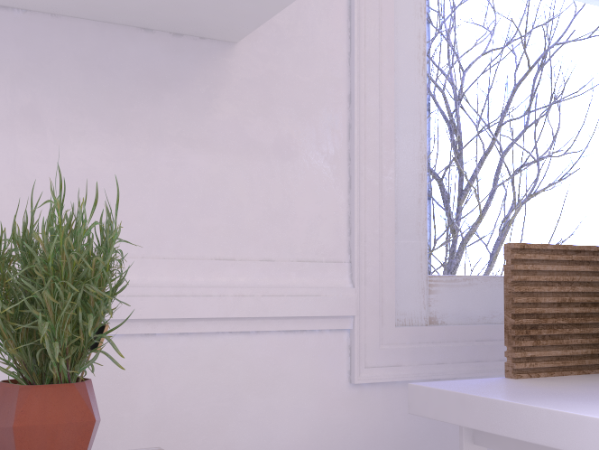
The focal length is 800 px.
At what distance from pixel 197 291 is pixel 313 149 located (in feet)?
1.22

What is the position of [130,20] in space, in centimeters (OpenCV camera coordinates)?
(-29, -35, 140)

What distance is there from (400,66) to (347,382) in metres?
0.68

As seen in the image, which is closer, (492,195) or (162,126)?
(162,126)

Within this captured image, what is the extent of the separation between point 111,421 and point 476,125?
262 centimetres

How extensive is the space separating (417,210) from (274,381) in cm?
49

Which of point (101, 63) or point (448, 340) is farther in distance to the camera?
point (448, 340)

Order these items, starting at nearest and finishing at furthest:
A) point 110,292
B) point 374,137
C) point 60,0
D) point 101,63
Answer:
point 110,292
point 60,0
point 101,63
point 374,137

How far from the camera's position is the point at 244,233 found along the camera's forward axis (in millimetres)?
1499

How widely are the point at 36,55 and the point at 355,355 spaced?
0.80 m

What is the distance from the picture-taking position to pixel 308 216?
1.56 meters

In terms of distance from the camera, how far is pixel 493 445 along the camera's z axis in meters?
1.25

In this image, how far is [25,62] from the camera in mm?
1348

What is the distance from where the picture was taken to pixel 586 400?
3.58 ft

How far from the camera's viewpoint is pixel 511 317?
54.3 inches

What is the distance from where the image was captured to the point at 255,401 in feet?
4.87

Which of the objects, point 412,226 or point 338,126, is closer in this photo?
point 338,126

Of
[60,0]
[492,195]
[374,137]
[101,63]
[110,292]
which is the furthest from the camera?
[492,195]

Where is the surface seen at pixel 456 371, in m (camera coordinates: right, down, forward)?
(0.33, 0.31, 1.68)

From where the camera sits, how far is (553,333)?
1.41 metres

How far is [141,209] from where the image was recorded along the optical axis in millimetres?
1416

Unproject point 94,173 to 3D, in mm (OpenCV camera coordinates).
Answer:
(-351, -87, 1384)

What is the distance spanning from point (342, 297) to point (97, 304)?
772 millimetres
